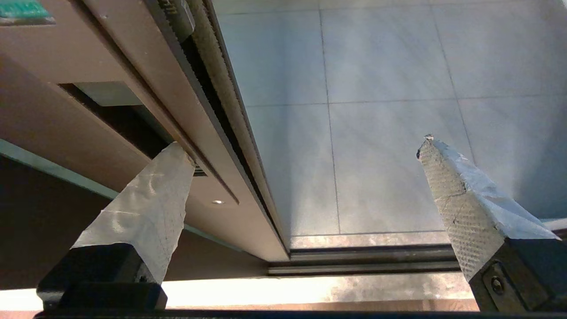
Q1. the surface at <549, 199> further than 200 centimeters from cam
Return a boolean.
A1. False

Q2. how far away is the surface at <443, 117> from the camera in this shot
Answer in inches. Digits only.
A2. 49.8

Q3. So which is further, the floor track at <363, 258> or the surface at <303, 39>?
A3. surface at <303, 39>

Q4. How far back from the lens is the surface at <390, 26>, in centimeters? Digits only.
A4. 145.0

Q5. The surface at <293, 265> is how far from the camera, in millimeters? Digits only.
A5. 1077

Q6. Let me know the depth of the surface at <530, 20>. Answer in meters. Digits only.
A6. 1.415

